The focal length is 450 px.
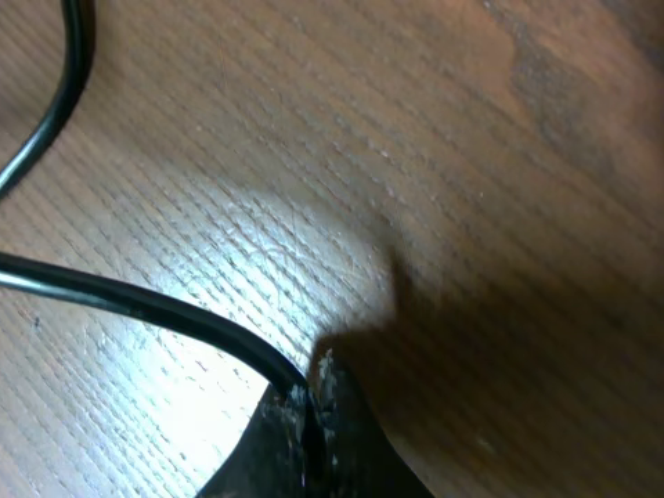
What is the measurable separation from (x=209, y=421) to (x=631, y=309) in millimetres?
95

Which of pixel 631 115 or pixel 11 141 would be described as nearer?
pixel 631 115

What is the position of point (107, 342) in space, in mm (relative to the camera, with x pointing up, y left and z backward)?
(-25, 59, -114)

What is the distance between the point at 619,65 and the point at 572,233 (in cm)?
3.2

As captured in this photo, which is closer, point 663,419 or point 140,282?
point 663,419

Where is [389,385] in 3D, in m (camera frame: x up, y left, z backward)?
(-0.030, -0.012, -0.100)

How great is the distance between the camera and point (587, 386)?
9.2cm

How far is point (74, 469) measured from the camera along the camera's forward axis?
11.9 cm

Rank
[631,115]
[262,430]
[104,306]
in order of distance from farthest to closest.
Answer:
[104,306], [631,115], [262,430]

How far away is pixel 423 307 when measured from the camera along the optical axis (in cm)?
9.7

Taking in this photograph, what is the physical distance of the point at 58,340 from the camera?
0.117 metres

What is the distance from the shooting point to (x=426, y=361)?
0.320ft

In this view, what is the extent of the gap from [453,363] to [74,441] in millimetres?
103

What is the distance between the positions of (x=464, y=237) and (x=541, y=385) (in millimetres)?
34

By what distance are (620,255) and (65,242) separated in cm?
12.8

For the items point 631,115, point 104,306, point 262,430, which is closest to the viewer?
point 262,430

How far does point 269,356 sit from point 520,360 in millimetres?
53

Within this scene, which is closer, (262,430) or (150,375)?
(262,430)

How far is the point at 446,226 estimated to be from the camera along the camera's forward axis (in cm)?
9.5

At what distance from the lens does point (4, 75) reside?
0.375 ft

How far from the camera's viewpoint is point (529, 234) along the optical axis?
0.092 meters

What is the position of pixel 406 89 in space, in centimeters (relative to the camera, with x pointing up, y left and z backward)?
(3.3, -1.5, -9.4)

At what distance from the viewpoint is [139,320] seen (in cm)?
10.7
